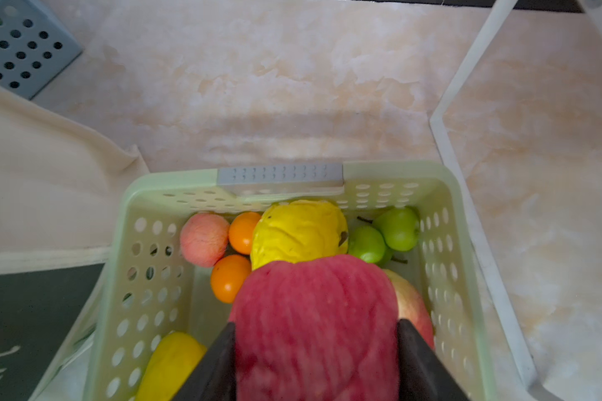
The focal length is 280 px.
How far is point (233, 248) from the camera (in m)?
0.231
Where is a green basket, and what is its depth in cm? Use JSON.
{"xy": [159, 298], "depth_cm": 20.0}
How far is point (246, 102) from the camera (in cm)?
28.7
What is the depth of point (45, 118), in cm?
19.5
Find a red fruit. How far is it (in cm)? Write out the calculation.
Location: (314, 312)
Opposite edges: (235, 348), (396, 345)
Span in the image = √((396 − 235)² + (348 − 345)²) = 161 px
True span ≈ 4.7 cm
Distance = focal length × true span ÷ span in the image = 280 × 4.7 ÷ 161 = 8.2 cm
